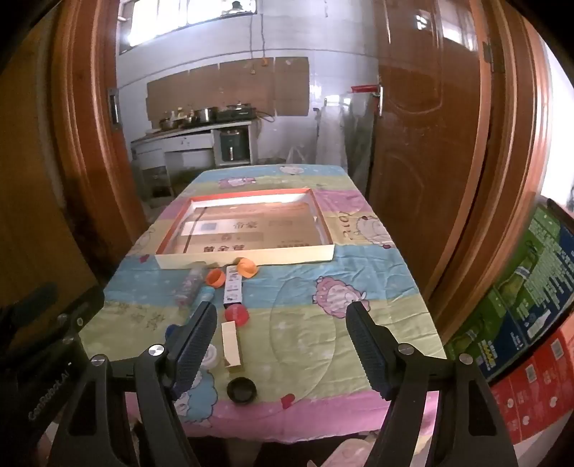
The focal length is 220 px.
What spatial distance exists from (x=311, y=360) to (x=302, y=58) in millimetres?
2413

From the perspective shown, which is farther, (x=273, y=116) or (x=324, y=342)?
(x=273, y=116)

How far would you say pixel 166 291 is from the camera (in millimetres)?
307

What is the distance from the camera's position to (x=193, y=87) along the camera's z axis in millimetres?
1743

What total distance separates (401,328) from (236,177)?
651 millimetres

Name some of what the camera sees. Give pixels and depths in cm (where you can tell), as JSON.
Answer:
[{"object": "white cap", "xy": [210, 357]}, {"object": "cream box", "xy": [231, 345], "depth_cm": 22.4}, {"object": "red cap", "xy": [237, 315], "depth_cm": 26.3}, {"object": "shallow cardboard tray", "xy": [251, 230], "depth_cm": 42.4}, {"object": "cartoon-print cloth", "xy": [359, 273], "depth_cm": 33.1}, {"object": "printed white box", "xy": [233, 286], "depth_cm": 30.6}]

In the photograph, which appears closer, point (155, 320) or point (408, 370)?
point (408, 370)

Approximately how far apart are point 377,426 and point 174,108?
270.9cm

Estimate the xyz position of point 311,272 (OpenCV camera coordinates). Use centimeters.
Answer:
(4.3, 4.0, 33.4)

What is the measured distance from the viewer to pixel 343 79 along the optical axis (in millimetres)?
1716

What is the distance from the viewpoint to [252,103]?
189.0 centimetres

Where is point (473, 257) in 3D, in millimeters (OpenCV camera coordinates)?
(513, 30, 434)

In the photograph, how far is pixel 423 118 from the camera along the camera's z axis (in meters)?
0.56

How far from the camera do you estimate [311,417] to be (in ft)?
0.56

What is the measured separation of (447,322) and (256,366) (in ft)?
2.14

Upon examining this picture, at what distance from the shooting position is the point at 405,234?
32.01 inches

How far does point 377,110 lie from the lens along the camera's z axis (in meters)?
0.98

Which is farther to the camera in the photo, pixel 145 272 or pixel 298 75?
pixel 298 75
